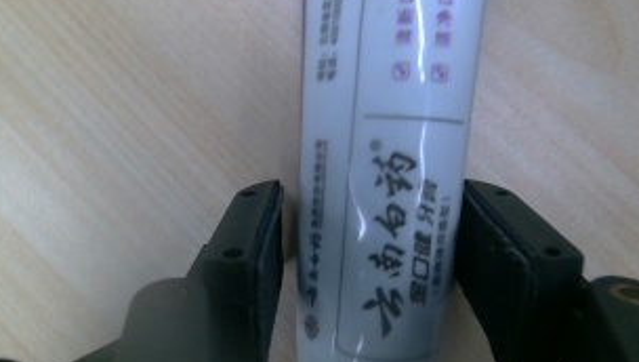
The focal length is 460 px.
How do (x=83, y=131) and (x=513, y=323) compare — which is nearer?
(x=513, y=323)

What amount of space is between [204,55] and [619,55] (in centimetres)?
9.5

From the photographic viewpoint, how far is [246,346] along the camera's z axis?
0.230 feet

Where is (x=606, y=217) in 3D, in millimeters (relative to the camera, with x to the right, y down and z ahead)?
(68, 9, 105)

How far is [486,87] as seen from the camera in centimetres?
10.5

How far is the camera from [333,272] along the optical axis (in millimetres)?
87

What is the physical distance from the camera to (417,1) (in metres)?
0.080

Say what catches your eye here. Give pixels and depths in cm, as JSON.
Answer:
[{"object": "toothpaste tube", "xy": [389, 179], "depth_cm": 8.2}]

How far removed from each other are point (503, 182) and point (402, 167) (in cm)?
3.8

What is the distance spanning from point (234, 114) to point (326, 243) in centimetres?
4.2

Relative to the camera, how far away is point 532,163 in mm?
105

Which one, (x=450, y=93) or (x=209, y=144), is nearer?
(x=450, y=93)

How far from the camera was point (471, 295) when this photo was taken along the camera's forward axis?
0.274ft

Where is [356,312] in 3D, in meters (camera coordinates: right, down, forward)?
(0.007, 0.025, 0.085)

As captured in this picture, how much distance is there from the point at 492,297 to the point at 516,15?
65 mm

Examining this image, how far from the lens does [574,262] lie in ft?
0.213

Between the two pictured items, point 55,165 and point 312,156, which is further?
point 55,165

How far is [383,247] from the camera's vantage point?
0.083 m
